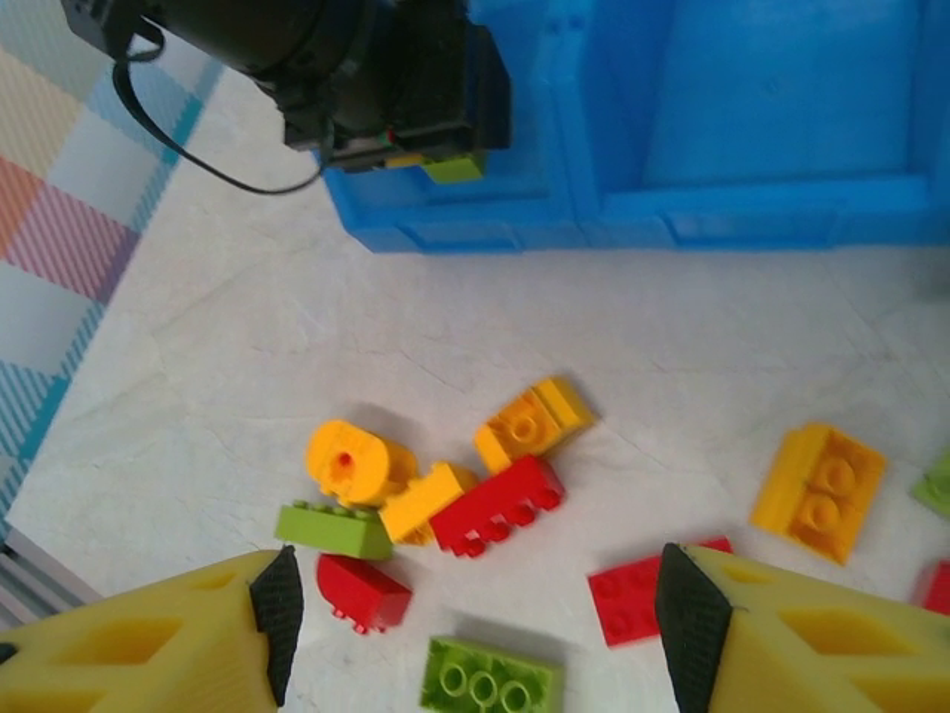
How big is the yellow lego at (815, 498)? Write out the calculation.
Actual span: about 4.6 cm
Edges: (797, 541), (844, 435)
Span in the image = sqrt((844 - 797)^2 + (541 - 435)^2) = 116 px
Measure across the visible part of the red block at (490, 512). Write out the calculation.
Actual span: about 6.7 cm
Edges: (439, 545), (552, 474)
Span in the image = sqrt((552 - 439)^2 + (545 - 474)^2) = 133 px
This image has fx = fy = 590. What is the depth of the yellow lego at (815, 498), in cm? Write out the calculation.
Depth = focal length * actual span / span in the image = 590 * 4.6 / 116 = 23.4 cm
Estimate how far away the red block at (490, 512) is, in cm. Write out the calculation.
Depth = focal length * actual span / span in the image = 590 * 6.7 / 133 = 29.7 cm
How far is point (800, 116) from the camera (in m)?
0.307
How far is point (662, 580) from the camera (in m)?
0.091
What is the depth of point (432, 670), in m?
0.281
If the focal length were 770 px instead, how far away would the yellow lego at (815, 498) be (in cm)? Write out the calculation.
Depth = focal length * actual span / span in the image = 770 * 4.6 / 116 = 30.5 cm
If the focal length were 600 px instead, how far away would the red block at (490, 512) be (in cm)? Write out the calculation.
Depth = focal length * actual span / span in the image = 600 * 6.7 / 133 = 30.2 cm
